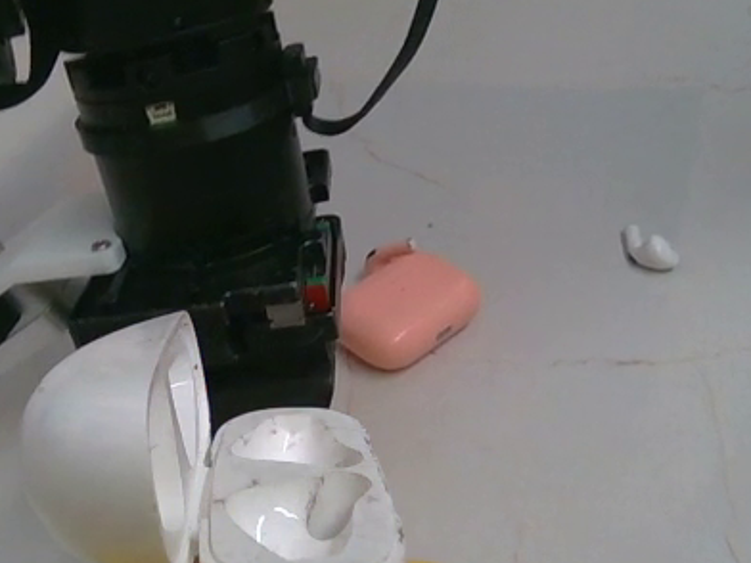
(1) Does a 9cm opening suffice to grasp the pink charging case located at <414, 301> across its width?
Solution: yes
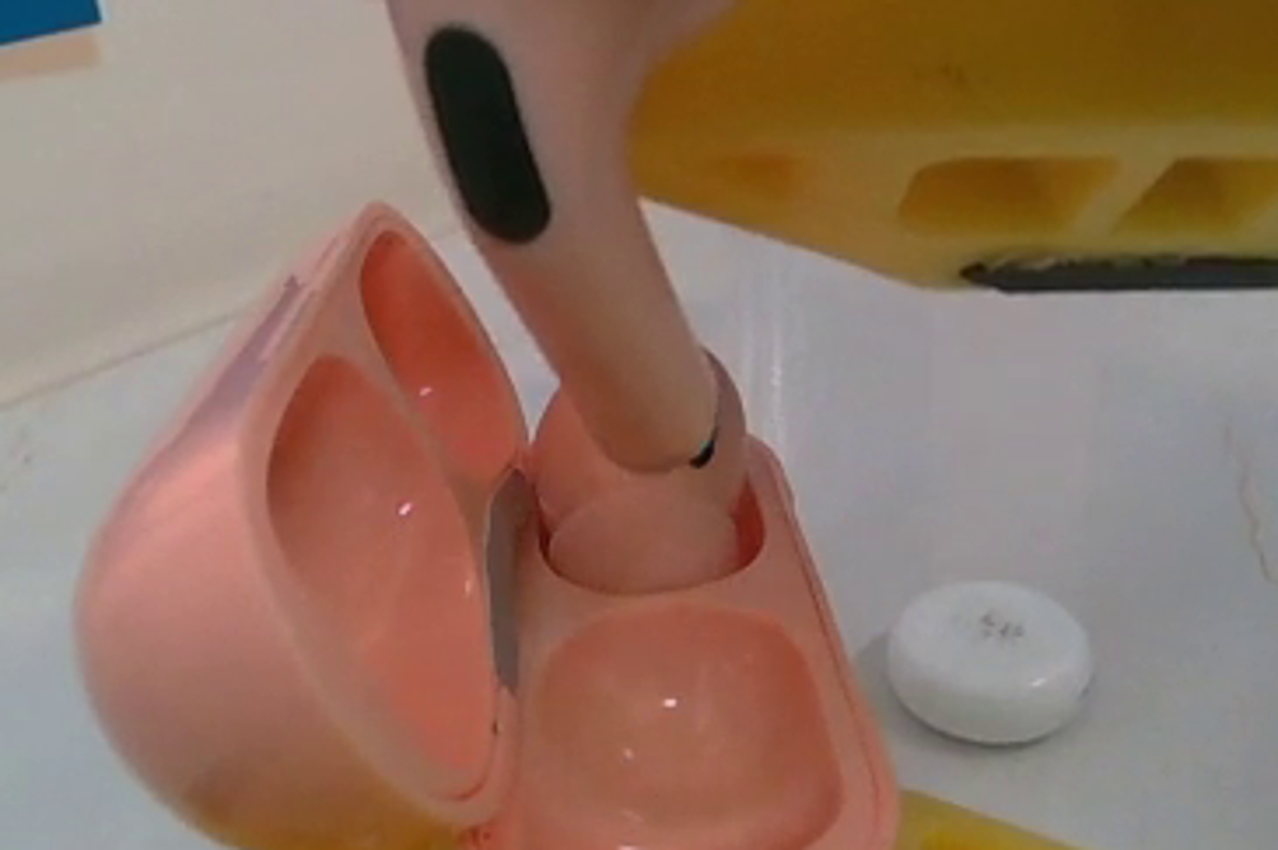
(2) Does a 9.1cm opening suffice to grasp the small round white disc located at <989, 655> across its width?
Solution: yes
